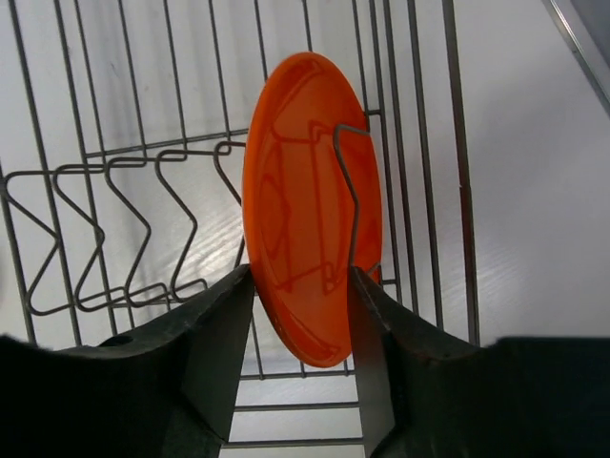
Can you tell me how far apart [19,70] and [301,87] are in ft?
0.822

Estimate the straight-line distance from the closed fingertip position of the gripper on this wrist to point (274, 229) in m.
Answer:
0.021

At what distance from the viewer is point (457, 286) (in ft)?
0.859

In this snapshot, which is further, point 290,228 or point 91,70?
point 91,70

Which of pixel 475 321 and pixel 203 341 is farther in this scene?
pixel 475 321

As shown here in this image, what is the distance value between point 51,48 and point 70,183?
0.100m

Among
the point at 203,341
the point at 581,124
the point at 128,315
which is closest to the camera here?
the point at 203,341

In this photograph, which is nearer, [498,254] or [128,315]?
[498,254]

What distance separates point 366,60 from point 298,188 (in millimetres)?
131

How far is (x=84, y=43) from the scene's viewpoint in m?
0.270

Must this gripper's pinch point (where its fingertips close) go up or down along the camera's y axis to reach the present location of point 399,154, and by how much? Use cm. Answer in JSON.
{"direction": "up", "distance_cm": 6.8}

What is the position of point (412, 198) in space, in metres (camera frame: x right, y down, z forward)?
(0.068, -0.019, 0.258)

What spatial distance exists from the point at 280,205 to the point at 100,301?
0.712ft

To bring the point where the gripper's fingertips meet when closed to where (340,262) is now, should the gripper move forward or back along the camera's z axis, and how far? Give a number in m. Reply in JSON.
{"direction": "forward", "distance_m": 0.044}

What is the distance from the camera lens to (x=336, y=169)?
0.634 ft

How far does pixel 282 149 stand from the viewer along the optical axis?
0.158 m

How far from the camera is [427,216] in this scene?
0.258 meters

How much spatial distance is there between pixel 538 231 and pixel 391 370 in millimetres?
236

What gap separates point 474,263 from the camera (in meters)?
0.259

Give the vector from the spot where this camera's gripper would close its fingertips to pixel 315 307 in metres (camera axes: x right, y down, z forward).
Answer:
(0.007, 0.019, 0.024)

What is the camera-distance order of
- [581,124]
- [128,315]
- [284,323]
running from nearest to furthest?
1. [284,323]
2. [581,124]
3. [128,315]

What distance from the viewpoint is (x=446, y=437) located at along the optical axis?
0.046m

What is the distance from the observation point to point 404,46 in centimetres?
24.6

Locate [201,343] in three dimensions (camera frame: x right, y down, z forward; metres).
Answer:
(-0.024, 0.025, 0.080)

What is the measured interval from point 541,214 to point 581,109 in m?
0.071

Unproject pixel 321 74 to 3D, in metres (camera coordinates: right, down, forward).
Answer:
(0.004, -0.072, 0.178)

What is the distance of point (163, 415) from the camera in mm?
63
